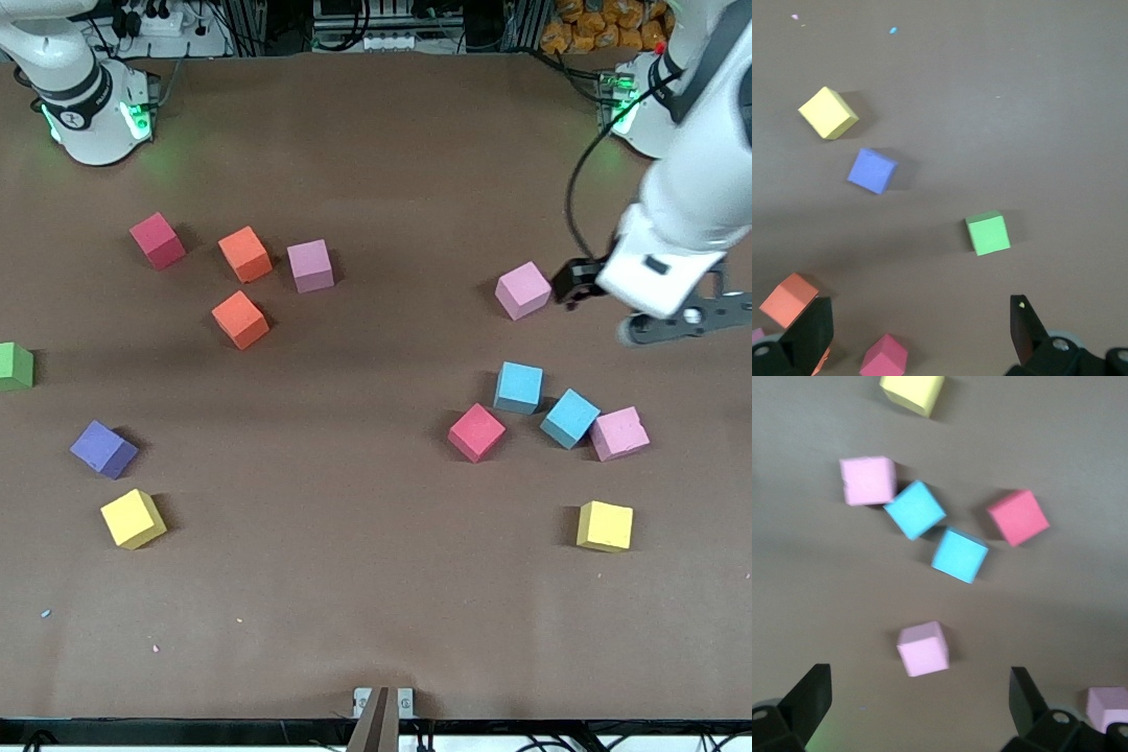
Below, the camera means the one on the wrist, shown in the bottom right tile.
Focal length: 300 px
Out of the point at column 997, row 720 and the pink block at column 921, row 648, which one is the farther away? the point at column 997, row 720
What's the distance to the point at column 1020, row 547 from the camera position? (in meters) around 0.494 meters
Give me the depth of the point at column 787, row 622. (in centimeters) around 53.7 centimeters
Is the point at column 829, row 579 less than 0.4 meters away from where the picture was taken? no
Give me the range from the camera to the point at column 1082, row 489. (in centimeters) around 46.9 centimeters
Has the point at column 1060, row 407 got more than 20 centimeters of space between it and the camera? yes
